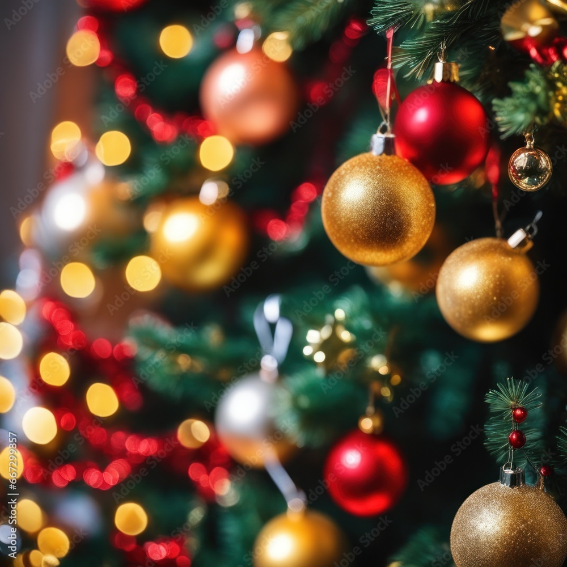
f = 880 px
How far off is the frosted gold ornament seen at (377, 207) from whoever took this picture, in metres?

approx. 0.480 metres

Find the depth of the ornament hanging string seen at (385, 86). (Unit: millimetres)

approx. 525 millimetres

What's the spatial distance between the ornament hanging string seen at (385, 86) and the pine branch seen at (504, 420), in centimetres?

approx. 20.8 centimetres

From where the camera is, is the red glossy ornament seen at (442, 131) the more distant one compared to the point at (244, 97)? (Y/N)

N

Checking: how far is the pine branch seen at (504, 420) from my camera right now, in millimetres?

approx. 489 millimetres

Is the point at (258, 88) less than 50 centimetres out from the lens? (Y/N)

N

